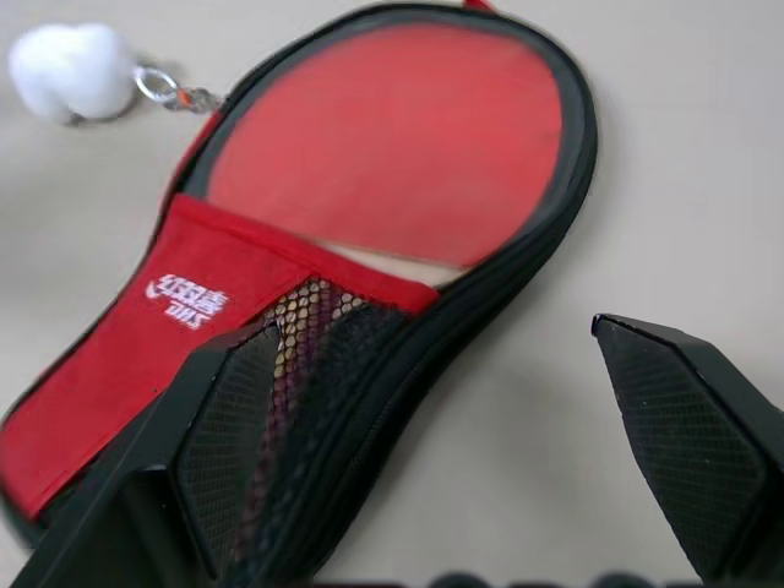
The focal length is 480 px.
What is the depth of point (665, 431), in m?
0.078
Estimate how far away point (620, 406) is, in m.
0.094
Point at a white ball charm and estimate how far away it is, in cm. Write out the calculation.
Position in the image: (71, 72)
Endpoints: (71, 28), (73, 119)
Size in the image = √((73 - 71)² + (119 - 28)²) = 91 px
True size ≈ 4.8 cm
Distance = focal length × true size / size in the image = 480 × 4.8 / 91 = 25.3 cm
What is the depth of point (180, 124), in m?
0.259
